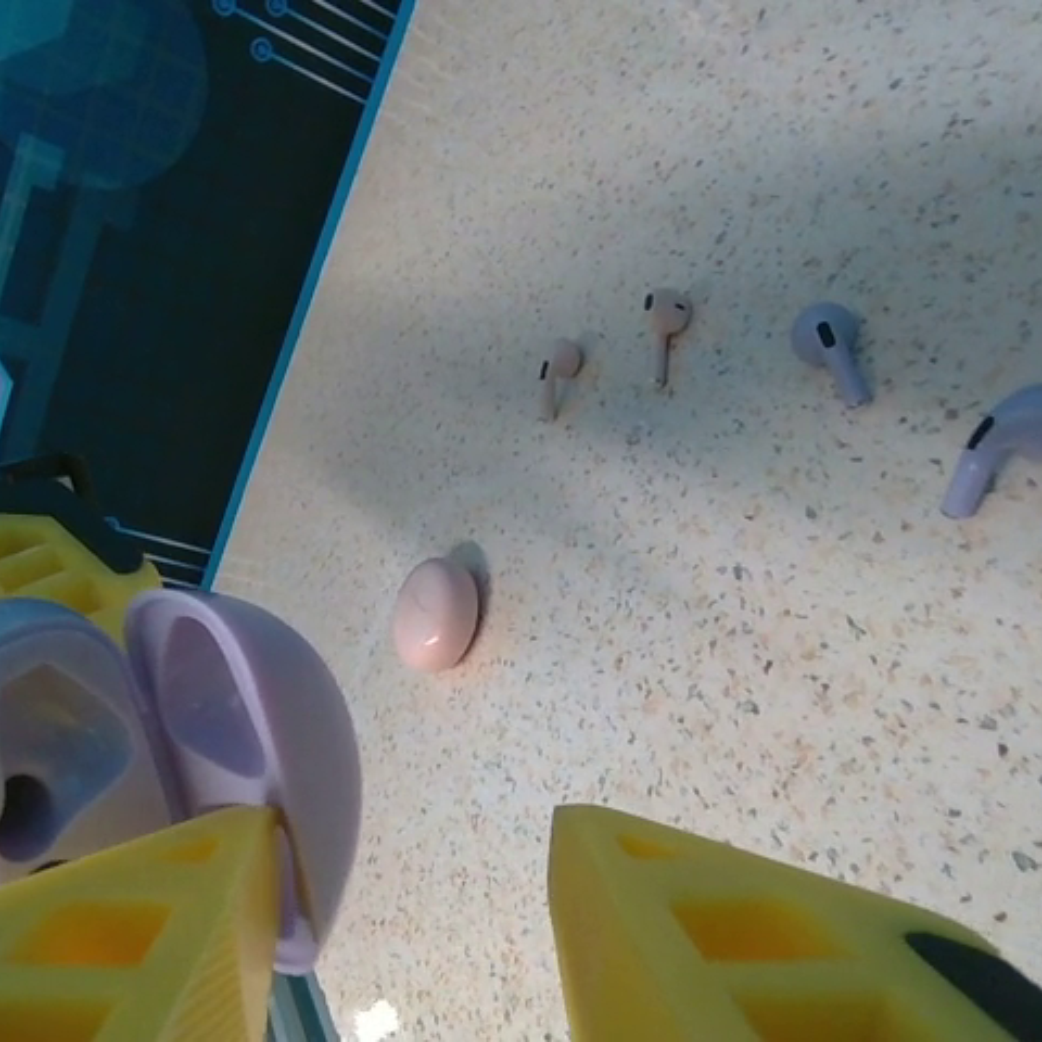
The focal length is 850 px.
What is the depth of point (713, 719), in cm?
23.5
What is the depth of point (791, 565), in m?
0.226
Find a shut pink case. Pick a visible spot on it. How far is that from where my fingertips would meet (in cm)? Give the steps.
Where the fingertips would meet: at (413, 845), depth: about 9.3 cm
Shut pink case: at (439, 615), depth: about 34.9 cm
Forward = object depth - fingertip depth = 34.9 - 9.3 = 25.6 cm
Right of the fingertips: about 1.5 cm
Down from the fingertips: about 0.0 cm
Distance = sqrt(forward^2 + right^2 + down^2) = sqrt(25.6^2 + 1.5^2 + 0.0^2) = 25.6 cm
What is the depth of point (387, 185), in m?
0.606
